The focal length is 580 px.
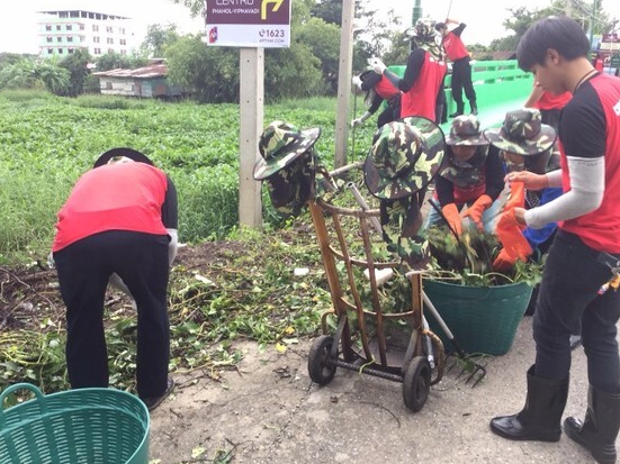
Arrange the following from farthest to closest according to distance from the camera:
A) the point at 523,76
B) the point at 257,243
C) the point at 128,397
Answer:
the point at 523,76, the point at 257,243, the point at 128,397

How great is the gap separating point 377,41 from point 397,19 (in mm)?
1959

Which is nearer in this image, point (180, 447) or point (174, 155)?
point (180, 447)

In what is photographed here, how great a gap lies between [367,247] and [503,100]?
42.3 feet

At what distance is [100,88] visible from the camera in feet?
135

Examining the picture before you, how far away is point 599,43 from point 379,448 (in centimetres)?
3020

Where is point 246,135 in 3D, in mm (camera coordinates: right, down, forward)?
(-631, -969, 5826)

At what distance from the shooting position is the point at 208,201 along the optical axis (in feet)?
23.5

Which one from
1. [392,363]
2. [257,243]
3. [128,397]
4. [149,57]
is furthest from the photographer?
[149,57]

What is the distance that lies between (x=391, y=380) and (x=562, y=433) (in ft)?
2.86

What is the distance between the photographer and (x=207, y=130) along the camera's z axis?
53.2ft

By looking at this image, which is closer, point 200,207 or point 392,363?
point 392,363

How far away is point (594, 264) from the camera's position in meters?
2.38

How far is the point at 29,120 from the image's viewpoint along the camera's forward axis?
17467mm

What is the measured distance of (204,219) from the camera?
7.05 metres

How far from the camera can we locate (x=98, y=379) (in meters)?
2.93

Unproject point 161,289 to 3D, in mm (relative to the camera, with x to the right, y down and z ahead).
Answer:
(-751, 290, 2945)

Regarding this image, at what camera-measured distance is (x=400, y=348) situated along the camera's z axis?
3.69 metres

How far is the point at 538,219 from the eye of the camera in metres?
2.47

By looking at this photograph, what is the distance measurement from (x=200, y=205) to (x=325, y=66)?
1156 inches

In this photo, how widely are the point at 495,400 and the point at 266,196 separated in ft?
14.9

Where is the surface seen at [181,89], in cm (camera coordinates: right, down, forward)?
(-732, -816, 3320)

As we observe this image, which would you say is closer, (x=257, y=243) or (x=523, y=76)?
(x=257, y=243)
